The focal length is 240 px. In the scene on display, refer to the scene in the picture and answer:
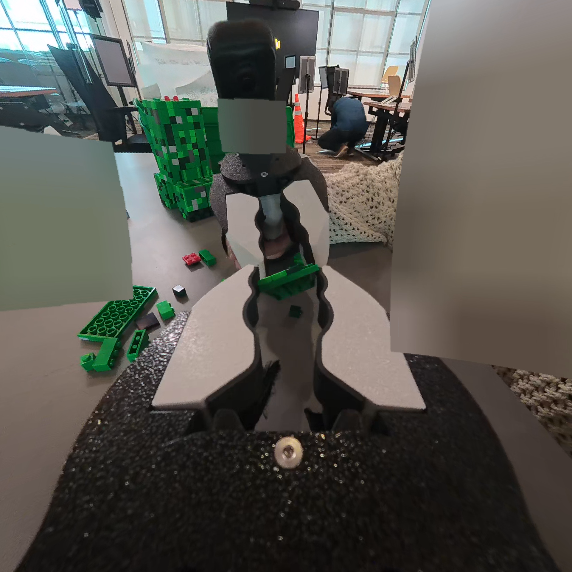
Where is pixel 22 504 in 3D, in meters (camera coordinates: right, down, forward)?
(-0.135, 0.111, 0.123)

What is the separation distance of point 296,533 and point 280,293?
0.359ft

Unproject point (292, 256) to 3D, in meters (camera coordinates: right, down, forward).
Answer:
(0.008, -0.038, 0.304)

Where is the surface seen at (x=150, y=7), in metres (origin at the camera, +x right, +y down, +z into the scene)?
(-2.632, -5.405, 4.664)

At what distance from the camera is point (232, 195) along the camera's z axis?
0.648 feet

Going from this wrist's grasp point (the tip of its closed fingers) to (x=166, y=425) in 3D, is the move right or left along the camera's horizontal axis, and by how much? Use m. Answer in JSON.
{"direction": "left", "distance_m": 0.029}

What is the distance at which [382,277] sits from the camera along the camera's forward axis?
278 millimetres

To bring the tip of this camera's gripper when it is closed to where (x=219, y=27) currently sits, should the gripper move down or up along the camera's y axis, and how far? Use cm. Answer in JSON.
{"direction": "up", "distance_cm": 14.9}

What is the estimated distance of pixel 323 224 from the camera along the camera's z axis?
0.176m

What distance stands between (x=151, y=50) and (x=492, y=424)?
72.5 centimetres

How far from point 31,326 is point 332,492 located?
11.09 inches

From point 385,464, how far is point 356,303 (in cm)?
5.8

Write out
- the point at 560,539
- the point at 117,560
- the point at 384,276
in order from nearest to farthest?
the point at 117,560 < the point at 560,539 < the point at 384,276

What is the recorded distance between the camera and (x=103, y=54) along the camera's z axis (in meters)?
1.914

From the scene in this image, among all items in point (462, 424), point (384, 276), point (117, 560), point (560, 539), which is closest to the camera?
point (117, 560)

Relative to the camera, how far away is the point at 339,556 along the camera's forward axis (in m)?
0.038

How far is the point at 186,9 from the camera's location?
4808 millimetres

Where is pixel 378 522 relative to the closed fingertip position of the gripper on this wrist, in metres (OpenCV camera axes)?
(0.015, 0.049, -0.103)

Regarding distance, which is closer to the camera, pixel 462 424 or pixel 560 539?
pixel 462 424

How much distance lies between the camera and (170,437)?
5.5 cm

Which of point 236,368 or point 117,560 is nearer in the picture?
point 117,560

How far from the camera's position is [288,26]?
437.8 cm

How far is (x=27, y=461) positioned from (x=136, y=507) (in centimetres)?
16.4

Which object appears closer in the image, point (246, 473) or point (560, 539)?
point (246, 473)

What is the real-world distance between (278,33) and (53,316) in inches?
238.93

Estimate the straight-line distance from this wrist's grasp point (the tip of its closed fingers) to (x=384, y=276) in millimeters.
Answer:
178

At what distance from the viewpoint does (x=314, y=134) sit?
4.856 meters
